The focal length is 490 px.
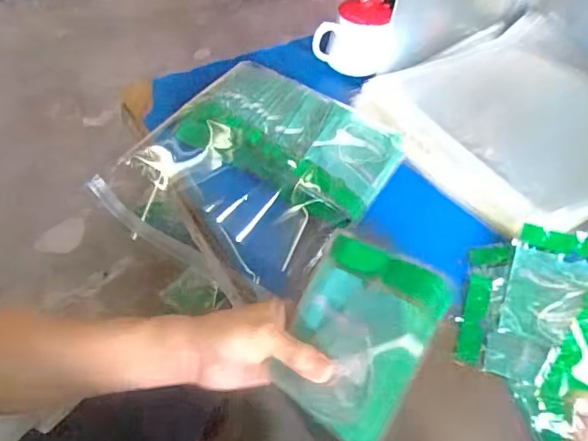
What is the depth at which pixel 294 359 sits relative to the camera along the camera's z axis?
0.385 m

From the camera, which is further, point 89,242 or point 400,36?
point 89,242

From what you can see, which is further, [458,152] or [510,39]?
[510,39]

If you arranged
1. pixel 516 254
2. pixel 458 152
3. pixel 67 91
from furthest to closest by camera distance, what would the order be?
pixel 67 91, pixel 458 152, pixel 516 254

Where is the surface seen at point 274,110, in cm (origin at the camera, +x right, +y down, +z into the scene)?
(-2.6, -14.2, 63.1)

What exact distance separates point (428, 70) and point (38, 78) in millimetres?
1744

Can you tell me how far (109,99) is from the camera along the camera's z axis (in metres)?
1.876

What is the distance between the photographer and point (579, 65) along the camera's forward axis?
78.2 centimetres

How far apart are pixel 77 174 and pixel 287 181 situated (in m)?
1.144

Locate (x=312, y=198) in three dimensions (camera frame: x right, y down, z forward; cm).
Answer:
(2.0, -2.6, 57.4)

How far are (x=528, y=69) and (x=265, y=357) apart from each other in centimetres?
66.4

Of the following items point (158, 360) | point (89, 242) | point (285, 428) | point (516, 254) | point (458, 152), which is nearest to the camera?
point (158, 360)

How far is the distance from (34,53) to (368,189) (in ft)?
6.506

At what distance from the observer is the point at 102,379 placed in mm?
418

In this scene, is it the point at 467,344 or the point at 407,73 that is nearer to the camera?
the point at 467,344

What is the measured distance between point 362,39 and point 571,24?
30.8 centimetres

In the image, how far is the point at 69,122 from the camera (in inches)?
69.24

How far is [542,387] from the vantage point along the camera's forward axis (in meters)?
0.473

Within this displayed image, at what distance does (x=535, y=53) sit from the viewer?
2.658 ft

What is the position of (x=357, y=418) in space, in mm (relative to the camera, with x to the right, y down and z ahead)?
(43, 138, 353)

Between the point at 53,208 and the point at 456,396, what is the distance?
1346mm

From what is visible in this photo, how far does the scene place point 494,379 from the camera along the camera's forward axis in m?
0.487

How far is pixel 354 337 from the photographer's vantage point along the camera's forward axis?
38.7 cm
